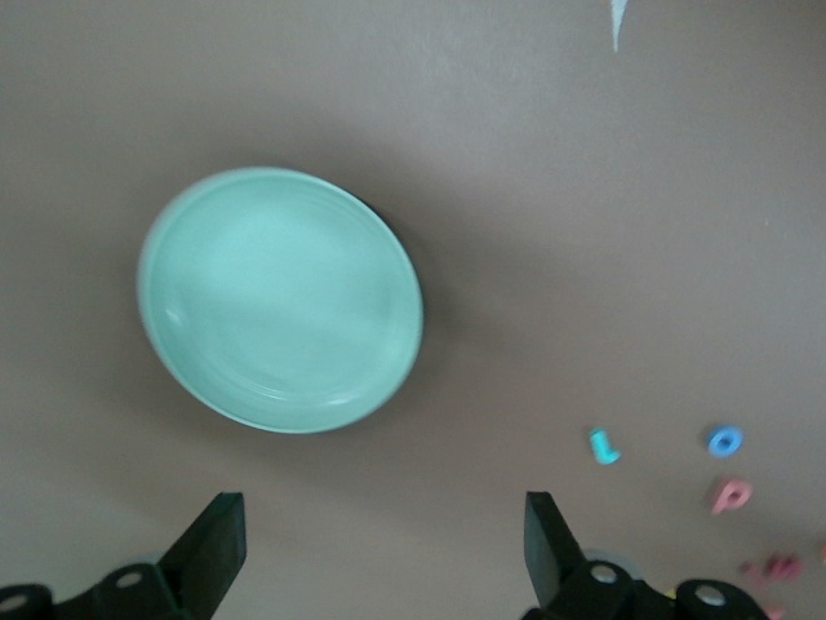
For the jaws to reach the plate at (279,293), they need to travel 9 cm left, 6 cm up and 21 cm forward.
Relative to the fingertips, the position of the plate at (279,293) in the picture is higher.
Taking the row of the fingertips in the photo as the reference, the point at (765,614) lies below it.
